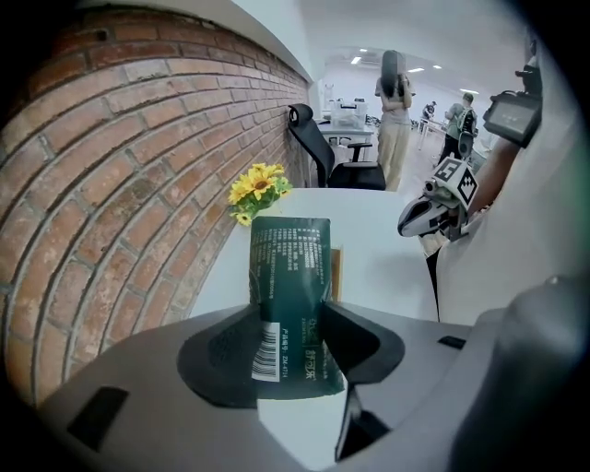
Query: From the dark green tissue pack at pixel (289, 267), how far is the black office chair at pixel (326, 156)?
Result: 128.1 cm or so.
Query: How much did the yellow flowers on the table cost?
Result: I can't tell from the photo how much the yellow flowers cost.
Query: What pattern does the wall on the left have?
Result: It has a pattern of reddish-brown bricks with lighter mortar lines between them.
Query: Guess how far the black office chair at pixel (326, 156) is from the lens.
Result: Depth: 111.1 cm.
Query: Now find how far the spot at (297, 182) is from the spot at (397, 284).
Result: 126.4 cm
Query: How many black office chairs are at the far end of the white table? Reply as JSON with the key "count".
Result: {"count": 1}
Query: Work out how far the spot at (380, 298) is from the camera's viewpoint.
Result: Looks like 26.6 cm.
